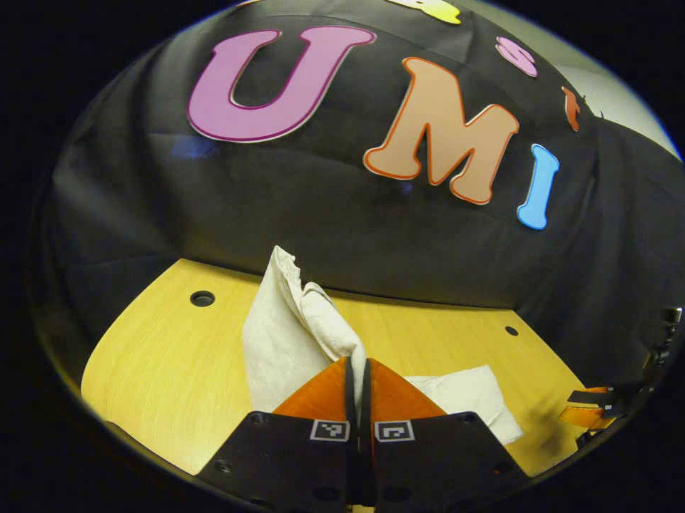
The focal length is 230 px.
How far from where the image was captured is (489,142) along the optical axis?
0.371 m

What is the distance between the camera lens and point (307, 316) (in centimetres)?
15.4

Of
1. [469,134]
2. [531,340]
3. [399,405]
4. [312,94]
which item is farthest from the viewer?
[531,340]

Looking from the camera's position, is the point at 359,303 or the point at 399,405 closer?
the point at 399,405

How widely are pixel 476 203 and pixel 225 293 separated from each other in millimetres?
600

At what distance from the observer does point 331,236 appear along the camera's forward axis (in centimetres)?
45.2

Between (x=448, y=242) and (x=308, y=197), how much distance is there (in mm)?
331

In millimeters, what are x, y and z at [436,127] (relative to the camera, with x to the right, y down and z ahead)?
(170, -279, 341)

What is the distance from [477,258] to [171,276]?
0.760 m

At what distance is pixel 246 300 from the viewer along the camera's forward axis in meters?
0.441

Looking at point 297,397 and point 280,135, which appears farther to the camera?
point 280,135

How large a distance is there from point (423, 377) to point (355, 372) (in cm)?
30.1

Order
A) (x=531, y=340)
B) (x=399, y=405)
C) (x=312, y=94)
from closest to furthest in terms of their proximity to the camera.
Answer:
(x=399, y=405) → (x=312, y=94) → (x=531, y=340)

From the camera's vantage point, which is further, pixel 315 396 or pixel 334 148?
pixel 334 148

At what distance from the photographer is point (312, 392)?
3.49 inches

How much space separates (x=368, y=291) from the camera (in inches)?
21.61

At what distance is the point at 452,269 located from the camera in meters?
0.530

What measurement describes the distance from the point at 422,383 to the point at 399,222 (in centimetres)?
35.0

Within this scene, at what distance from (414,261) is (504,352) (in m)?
0.370

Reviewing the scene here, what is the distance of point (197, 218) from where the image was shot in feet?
1.346

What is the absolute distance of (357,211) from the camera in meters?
0.424

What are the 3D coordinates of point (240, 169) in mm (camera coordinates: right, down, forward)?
(-186, -177, 354)

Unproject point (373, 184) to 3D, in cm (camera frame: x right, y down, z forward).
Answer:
(5.4, -15.0, 39.5)
